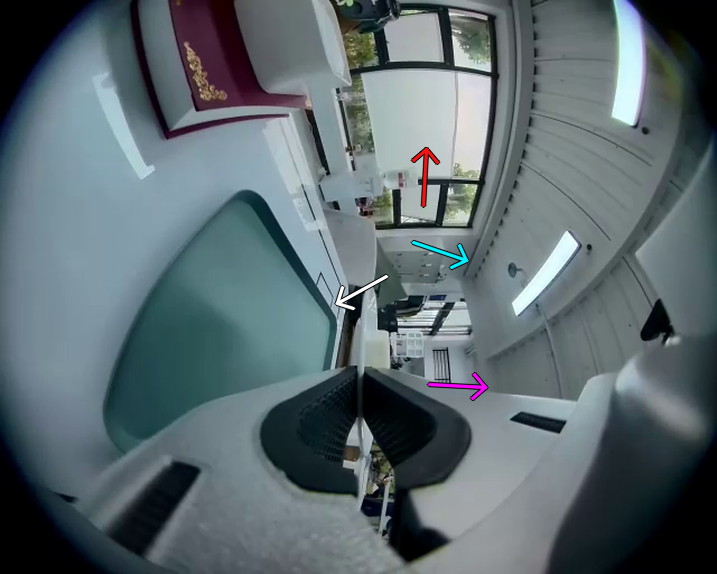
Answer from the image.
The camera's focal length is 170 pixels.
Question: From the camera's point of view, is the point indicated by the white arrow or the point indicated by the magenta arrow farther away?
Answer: the point indicated by the magenta arrow

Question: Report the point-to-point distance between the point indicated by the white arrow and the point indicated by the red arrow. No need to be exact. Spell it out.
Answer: two hundred eighty-four centimetres

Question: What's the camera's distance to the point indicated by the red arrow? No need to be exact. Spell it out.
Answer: two hundred seven centimetres

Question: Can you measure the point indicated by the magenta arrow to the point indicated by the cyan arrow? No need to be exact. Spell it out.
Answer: two hundred sixty centimetres

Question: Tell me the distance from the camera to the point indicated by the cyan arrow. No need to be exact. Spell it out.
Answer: three hundred thirty-seven centimetres

